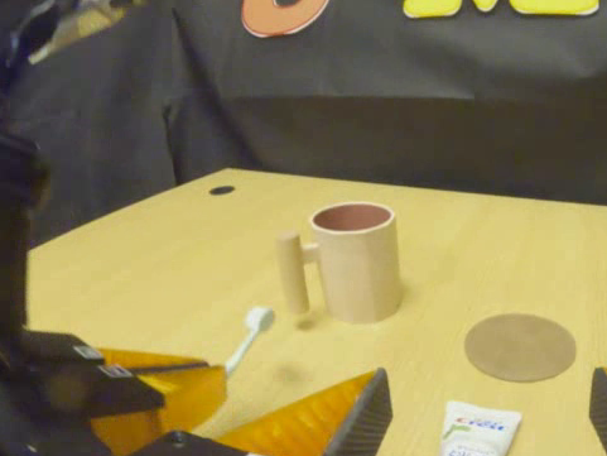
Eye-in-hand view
Compared with the spot at pixel (422,49), is the spot at pixel (475,303) farther from the camera? True or false? Answer: false
Give me the depth of the spot at pixel (510,66). [mm] Reply in plain English. Answer: The z-distance from the camera to the spot at pixel (510,66) is 549 mm.
The spot at pixel (170,109) vs the spot at pixel (468,6), which is nearer the lens? Reply in plain English. Answer: In this photo, of the spot at pixel (170,109) and the spot at pixel (468,6), the one closer to the camera is the spot at pixel (468,6).
camera distance: the spot at pixel (437,73) less than the spot at pixel (239,94)? True or false? Answer: true
